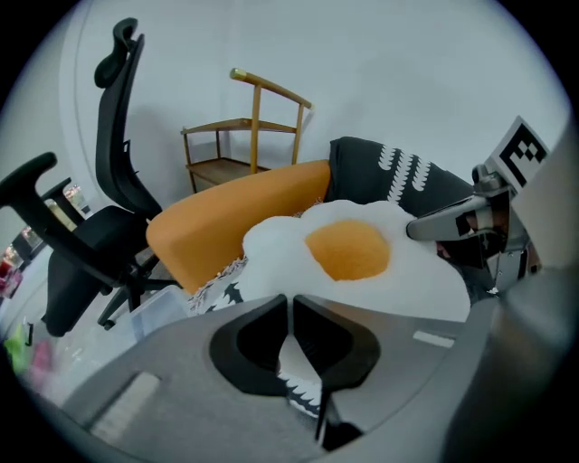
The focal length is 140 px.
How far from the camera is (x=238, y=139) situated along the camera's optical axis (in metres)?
0.793

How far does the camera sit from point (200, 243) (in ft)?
0.677

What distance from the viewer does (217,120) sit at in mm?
726

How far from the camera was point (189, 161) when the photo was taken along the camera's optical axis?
28.00 inches

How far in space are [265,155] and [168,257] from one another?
756mm

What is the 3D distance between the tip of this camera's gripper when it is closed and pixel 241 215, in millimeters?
192

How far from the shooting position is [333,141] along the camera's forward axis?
18.72 inches

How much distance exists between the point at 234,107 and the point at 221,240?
3.051 feet

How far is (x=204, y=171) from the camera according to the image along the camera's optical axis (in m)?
0.661

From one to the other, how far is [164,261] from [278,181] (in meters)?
0.285

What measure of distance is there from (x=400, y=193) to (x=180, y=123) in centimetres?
117.7

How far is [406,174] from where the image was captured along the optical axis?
352mm

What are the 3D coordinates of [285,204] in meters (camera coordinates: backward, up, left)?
(-0.349, 0.066, 0.009)

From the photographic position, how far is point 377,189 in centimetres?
42.2

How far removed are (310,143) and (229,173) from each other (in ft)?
1.411

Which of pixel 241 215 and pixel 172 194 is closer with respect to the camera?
pixel 241 215

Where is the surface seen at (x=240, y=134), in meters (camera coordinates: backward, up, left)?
(-0.769, 0.636, 0.321)

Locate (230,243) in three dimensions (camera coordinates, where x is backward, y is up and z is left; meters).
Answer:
(-0.256, -0.026, 0.115)

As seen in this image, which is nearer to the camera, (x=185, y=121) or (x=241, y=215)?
(x=241, y=215)

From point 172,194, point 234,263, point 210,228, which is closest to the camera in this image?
point 210,228

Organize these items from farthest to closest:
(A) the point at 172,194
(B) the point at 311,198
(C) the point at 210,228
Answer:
1. (A) the point at 172,194
2. (B) the point at 311,198
3. (C) the point at 210,228

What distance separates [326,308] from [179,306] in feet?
1.425

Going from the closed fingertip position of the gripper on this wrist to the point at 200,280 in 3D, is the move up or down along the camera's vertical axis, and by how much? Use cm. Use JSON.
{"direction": "down", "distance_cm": 4.3}

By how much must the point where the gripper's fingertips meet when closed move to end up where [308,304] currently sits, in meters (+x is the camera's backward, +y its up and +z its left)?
(0.021, 0.002, -0.006)

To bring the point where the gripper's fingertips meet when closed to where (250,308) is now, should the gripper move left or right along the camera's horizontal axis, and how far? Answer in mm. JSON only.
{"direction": "left", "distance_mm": 33}

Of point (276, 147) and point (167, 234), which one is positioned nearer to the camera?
point (167, 234)

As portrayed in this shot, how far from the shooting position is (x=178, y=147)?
0.645 meters
